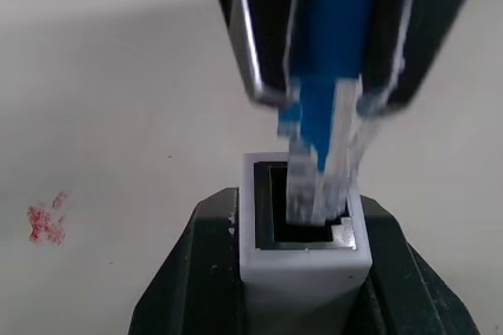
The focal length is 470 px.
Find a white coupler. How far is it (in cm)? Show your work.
Location: (306, 276)
Edge pixels: (239, 256), (370, 256)
Size in pixels = 370 − 239 = 131 px
Real size ≈ 1.8 cm
Distance = focal length × real size ÷ size in pixels = 470 × 1.8 ÷ 131 = 6.5 cm
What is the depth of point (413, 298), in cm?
6.2
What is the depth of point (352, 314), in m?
0.071
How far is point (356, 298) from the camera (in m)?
0.070
